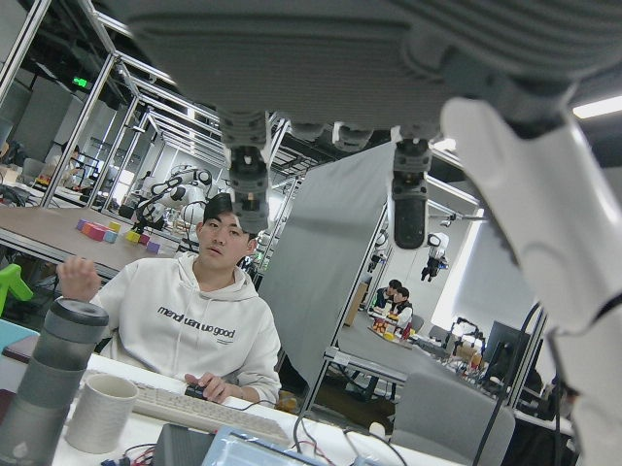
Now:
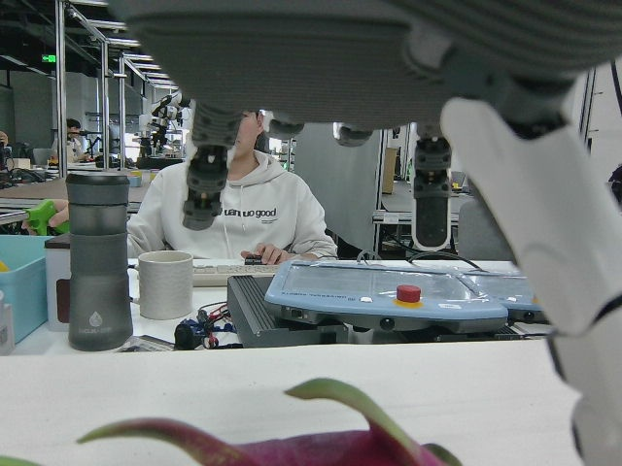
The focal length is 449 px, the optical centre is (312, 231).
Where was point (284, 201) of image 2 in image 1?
[245, 326]
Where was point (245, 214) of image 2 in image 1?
[204, 327]
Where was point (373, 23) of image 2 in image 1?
on the gripper
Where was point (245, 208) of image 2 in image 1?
[206, 322]
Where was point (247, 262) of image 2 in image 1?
[188, 391]
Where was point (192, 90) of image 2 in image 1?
on the gripper
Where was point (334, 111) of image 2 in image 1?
on the gripper
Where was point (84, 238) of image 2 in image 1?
[42, 366]
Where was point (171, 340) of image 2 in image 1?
out of view
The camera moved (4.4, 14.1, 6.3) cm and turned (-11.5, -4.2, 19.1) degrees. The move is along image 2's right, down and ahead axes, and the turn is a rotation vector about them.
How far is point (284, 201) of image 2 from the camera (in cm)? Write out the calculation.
Same point in image 1: (245, 326)
Lens distortion: small
Without the rotation = (245, 326) rotated by (11.5, 4.2, -19.1) degrees = (298, 246)
Shift in y = 246 - 201 = 45 px
Pixels from centre = 246 - 231 = 15 px
Depth = (focal length · move down - pixels from centre · move ahead) / shift = (449 · 14.1 - 15 · 6.3) / 45 = (6330.9 - 94.5) / 45 = 6236.4 / 45 = 138.6 cm
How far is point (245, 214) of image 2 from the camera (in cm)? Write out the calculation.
Same point in image 1: (204, 327)
Lens distortion: small
Without the rotation = (204, 327) rotated by (11.5, 4.2, -19.1) degrees = (261, 260)
Shift in y = 260 - 214 = 46 px
Pixels from centre = 260 - 231 = 29 px
Depth = (focal length · move down - pixels from centre · move ahead) / shift = (449 · 14.1 - 29 · 6.3) / 46 = (6330.9 - 182.7) / 46 = 6148.2 / 46 = 133.7 cm
